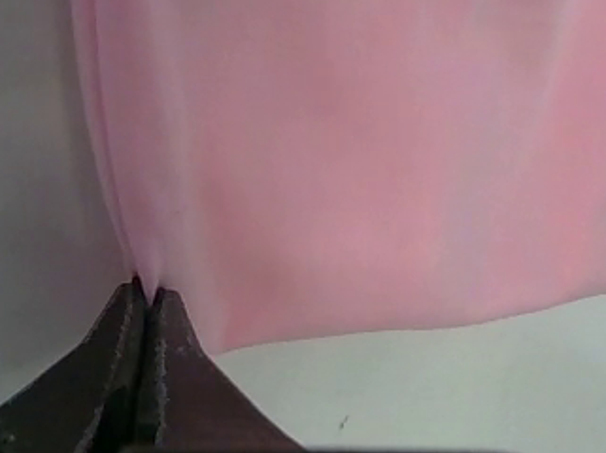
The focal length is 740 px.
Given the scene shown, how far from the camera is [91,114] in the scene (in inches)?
5.93

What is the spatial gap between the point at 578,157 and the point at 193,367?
0.183m

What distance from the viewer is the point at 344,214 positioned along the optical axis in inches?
7.84

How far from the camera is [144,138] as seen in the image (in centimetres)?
15.7

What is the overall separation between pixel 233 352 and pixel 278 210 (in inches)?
1.65

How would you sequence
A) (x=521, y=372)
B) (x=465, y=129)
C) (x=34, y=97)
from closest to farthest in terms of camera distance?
(x=34, y=97), (x=465, y=129), (x=521, y=372)

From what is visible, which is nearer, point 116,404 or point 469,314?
point 116,404

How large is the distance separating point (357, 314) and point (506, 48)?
84 mm

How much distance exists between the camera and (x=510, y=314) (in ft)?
0.843

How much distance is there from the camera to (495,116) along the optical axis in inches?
8.66

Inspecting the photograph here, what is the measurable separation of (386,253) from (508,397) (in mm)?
109

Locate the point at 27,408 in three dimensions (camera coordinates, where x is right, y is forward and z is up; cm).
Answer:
(-3.2, 8.2, -2.1)

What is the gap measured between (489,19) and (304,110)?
0.060 metres

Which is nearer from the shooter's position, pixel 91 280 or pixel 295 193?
pixel 91 280

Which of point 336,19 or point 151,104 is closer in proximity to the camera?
point 151,104

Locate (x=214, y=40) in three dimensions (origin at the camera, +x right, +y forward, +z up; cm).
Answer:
(-2.0, 16.2, 4.1)

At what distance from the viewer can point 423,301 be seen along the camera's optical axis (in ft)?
0.749

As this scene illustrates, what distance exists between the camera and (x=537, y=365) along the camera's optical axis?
29.3cm

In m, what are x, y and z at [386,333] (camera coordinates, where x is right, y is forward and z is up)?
(0.025, 0.234, -0.033)

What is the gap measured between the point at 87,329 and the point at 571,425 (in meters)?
0.231

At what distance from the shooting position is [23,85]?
0.141 m

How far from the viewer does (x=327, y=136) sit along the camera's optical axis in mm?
188

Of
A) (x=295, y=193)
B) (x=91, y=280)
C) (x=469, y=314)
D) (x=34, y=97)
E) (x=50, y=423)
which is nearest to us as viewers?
(x=50, y=423)
